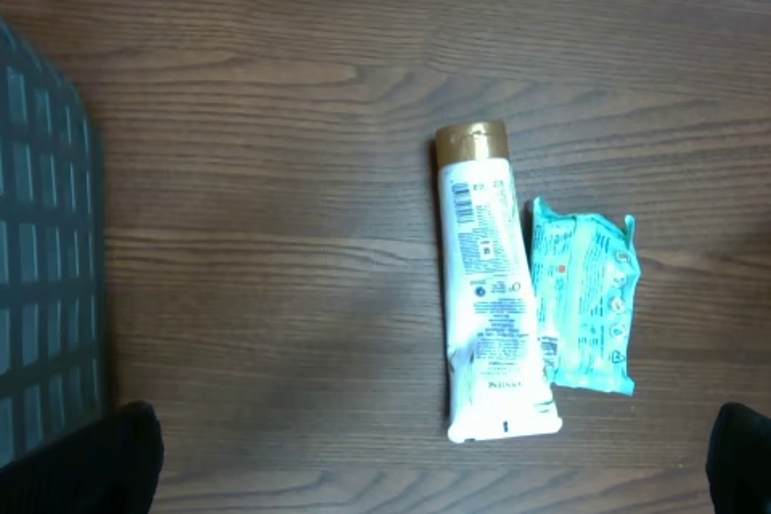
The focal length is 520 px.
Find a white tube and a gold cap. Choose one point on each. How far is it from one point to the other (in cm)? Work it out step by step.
White tube: pixel (500, 395), depth ~ 34.0 cm
Gold cap: pixel (468, 142), depth ~ 33.3 cm
Difference in the image plane ~ 16.5 cm
Depth difference = 34.0 - 33.3 = 0.7 cm
Total distance = sqrt(difference in the image plane**2 + depth difference**2) = sqrt(16.5**2 + 0.7**2) = 16.5 cm
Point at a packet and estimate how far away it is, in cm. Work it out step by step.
Pixel: (587, 272)
Edges: (579, 386), (588, 213)
Size in the image = sqrt((588 - 579)**2 + (386 - 213)**2) = 173 px
Real size ~ 11.9 cm
Depth = focal length * real size / size in the image = 520 * 11.9 / 173 = 35.8 cm
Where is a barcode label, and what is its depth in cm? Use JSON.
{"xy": [461, 190], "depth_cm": 33.2}
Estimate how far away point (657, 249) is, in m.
0.391
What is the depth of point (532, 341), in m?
0.336
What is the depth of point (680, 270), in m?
0.393
